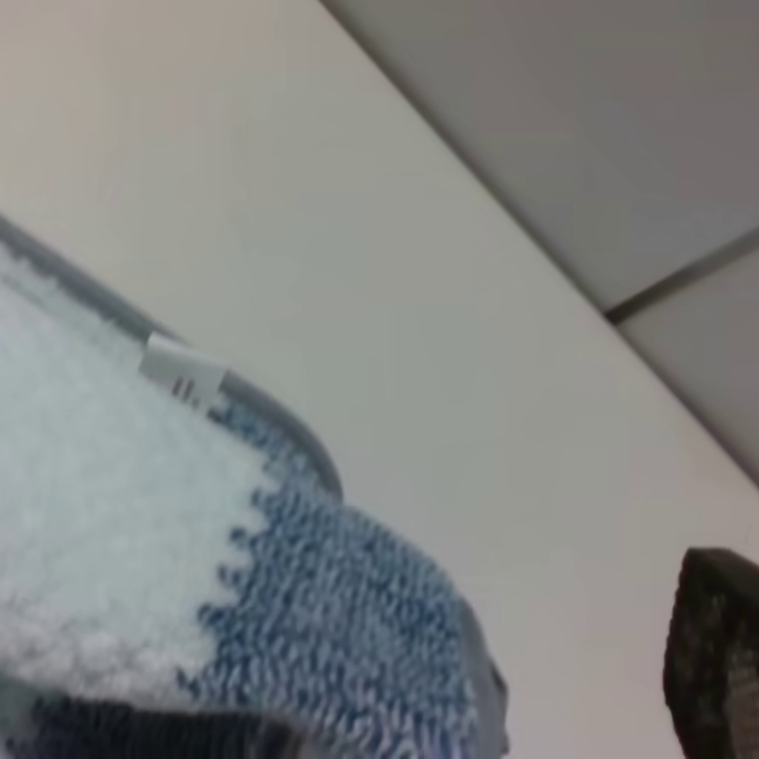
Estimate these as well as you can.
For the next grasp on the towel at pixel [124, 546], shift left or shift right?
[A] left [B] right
[A]
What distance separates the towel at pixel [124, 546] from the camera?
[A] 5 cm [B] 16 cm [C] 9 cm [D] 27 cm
[B]
